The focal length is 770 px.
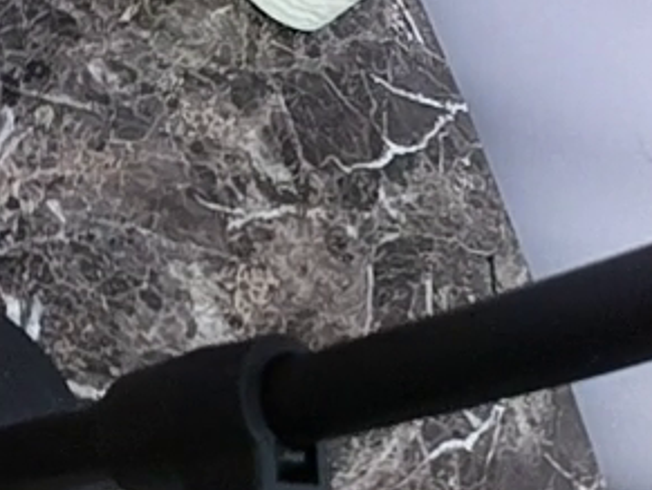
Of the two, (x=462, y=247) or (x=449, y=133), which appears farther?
(x=449, y=133)

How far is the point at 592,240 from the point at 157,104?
0.396 meters

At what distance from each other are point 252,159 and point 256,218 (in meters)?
0.028

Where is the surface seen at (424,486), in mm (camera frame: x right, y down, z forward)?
(48, 119, 363)

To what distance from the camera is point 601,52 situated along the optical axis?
1.816ft

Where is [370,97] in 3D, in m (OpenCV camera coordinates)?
(0.026, -0.086, 0.445)

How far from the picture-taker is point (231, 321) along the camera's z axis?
304 mm

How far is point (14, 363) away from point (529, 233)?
18.91 inches

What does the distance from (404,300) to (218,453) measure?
1.024ft

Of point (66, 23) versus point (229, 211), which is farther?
point (229, 211)

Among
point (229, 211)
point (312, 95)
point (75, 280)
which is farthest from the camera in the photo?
point (312, 95)

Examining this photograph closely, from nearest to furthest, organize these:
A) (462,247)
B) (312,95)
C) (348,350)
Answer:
(348,350), (312,95), (462,247)

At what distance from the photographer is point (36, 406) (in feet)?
0.690

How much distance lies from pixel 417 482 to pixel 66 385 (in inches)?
7.83

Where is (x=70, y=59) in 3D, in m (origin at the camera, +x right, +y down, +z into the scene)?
(-0.099, -0.072, 0.281)

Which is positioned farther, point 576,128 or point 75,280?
point 576,128

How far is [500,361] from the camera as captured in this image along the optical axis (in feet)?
0.262

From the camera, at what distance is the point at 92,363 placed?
24.8 cm

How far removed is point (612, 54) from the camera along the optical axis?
54.9 cm

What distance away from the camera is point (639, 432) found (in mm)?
583

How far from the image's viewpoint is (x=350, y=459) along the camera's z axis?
33.1cm

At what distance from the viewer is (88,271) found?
0.850ft

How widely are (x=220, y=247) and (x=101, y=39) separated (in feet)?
0.323
